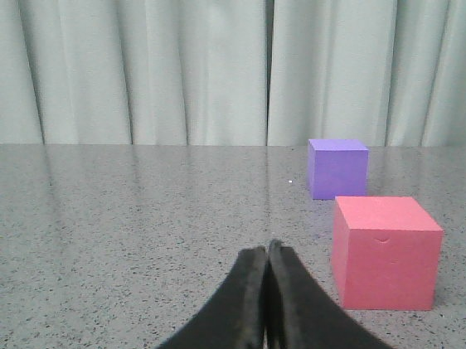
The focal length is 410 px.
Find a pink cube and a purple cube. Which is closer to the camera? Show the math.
Pink cube: at (387, 240), depth ≈ 25.9 cm
Purple cube: at (337, 162), depth ≈ 45.6 cm
Compare the depths: 25.9 < 45.6
Closer: pink cube
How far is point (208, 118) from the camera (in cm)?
71.5
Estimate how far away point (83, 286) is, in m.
0.300
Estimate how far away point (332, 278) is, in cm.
31.0
